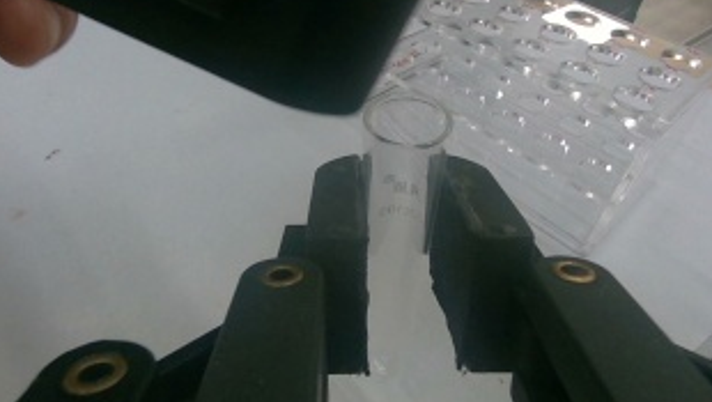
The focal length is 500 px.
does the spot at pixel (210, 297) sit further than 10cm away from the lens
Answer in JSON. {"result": true}
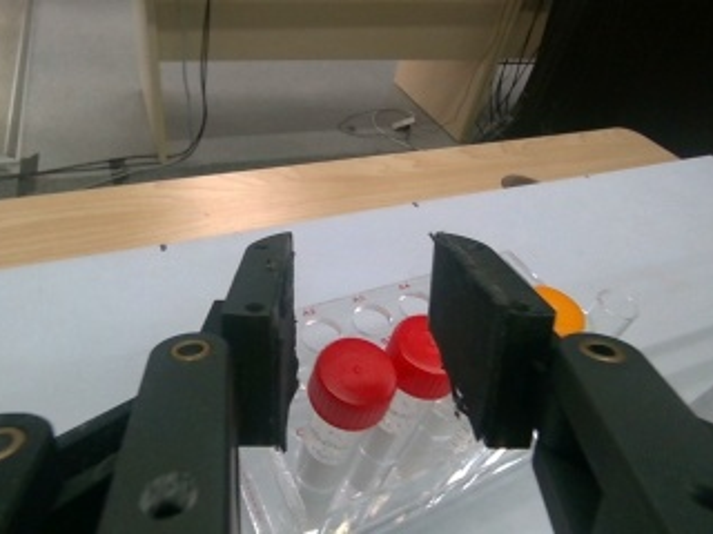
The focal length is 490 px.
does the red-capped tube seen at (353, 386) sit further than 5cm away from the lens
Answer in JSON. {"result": true}
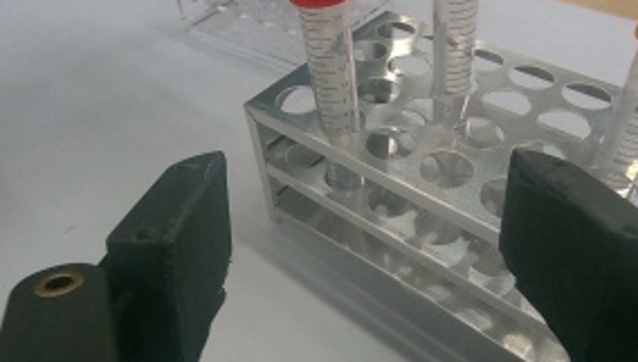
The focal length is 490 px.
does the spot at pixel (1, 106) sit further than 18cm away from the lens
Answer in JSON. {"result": true}
